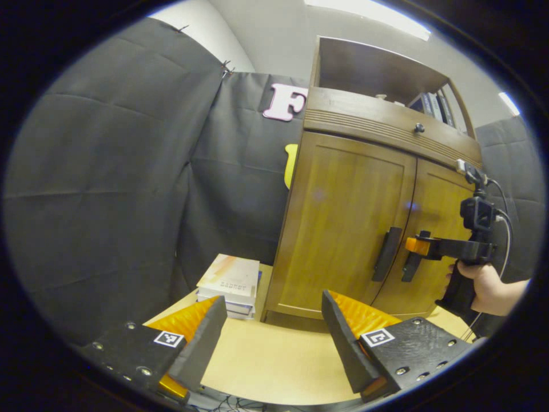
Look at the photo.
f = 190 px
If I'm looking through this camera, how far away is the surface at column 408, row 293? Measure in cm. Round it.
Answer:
32 cm
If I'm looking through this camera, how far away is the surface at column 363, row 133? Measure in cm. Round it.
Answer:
29 cm
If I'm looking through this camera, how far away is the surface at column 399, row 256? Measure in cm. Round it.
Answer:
32 cm
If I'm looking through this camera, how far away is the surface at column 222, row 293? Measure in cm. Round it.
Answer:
46 cm
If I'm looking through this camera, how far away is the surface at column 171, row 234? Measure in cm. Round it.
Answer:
91 cm
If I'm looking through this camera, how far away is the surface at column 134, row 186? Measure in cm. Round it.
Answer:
68 cm
